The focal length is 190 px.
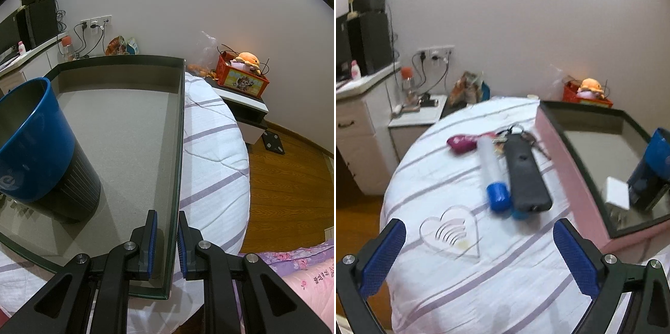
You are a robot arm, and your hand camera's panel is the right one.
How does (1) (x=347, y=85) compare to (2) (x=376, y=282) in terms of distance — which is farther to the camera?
(1) (x=347, y=85)

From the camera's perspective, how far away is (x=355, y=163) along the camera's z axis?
82.2 centimetres

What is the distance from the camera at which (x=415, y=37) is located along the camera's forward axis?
2.898 ft

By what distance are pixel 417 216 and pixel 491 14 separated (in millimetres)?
1197

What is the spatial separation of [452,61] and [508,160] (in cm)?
108.1

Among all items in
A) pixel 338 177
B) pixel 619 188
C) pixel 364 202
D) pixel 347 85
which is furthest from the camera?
pixel 338 177

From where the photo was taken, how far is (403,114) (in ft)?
3.114

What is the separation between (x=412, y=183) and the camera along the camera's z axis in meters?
0.233

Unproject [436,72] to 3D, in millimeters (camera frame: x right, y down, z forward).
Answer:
(-431, -639, 1065)

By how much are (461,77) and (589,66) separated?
3.069 feet

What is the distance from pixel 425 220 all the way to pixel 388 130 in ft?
3.043

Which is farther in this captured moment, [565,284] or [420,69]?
[420,69]

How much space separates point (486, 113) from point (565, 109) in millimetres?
174

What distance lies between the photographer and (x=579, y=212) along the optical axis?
21.2 cm

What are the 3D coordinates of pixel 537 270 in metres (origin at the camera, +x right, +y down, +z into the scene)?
(0.038, 0.104, 0.165)

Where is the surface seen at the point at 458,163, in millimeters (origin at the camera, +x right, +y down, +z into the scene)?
(-67, -6, 271)

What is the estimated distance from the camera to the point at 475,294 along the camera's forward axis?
14.1 cm

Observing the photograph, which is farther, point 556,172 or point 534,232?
point 556,172

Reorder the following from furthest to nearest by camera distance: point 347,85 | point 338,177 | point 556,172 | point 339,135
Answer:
1. point 338,177
2. point 339,135
3. point 347,85
4. point 556,172

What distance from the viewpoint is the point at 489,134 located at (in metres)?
0.337

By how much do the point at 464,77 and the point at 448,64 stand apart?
0.156 m

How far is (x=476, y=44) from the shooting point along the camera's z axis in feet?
3.235

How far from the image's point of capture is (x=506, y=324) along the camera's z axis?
0.395ft
